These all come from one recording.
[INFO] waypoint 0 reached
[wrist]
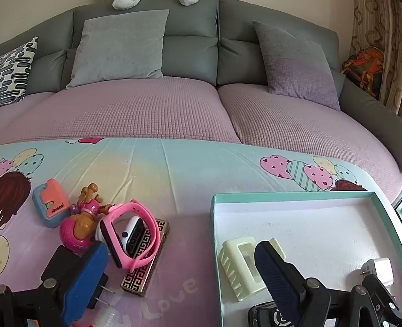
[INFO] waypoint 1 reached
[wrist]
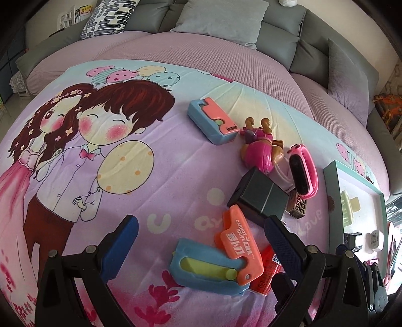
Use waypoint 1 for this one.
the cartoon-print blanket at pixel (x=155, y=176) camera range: 150mm
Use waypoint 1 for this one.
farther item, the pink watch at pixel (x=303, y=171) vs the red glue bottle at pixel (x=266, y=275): the pink watch
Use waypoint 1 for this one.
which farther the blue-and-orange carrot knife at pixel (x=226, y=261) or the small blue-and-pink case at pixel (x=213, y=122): the small blue-and-pink case
